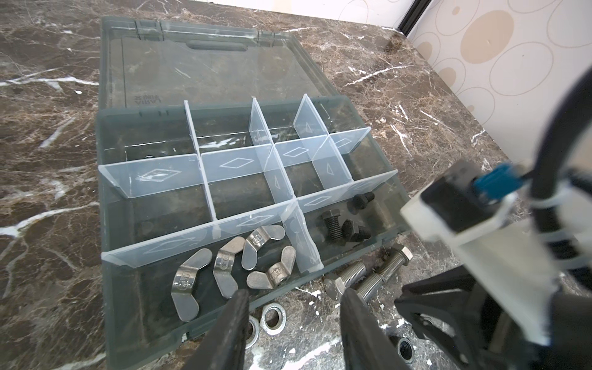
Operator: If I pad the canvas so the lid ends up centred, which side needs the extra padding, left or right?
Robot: left
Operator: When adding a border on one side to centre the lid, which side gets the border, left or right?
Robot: left
